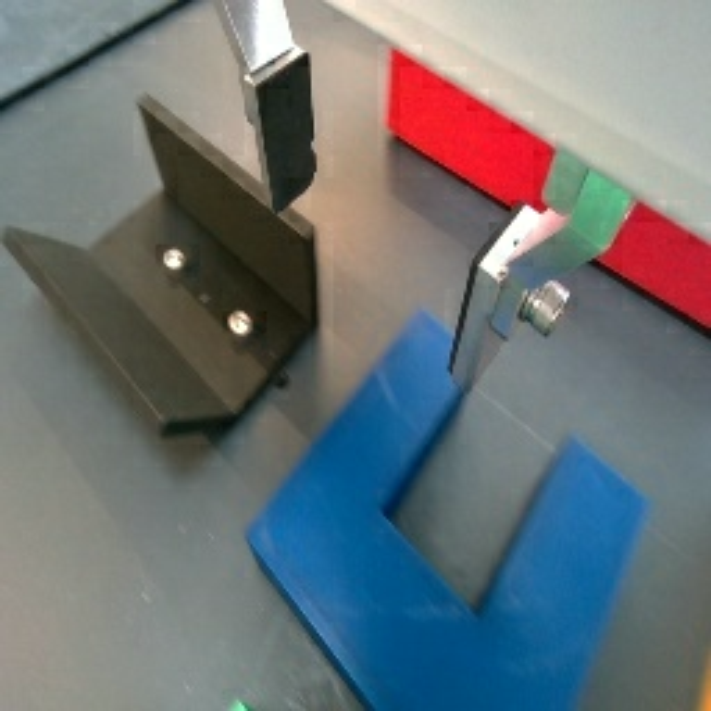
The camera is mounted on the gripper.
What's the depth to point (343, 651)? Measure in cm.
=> 13 centimetres
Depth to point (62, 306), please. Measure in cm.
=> 18 centimetres
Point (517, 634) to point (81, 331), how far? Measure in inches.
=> 7 inches
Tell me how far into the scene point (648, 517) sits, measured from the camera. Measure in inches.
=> 7 inches
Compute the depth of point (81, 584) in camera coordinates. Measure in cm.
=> 17 centimetres
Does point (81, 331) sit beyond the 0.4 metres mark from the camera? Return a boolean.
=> false
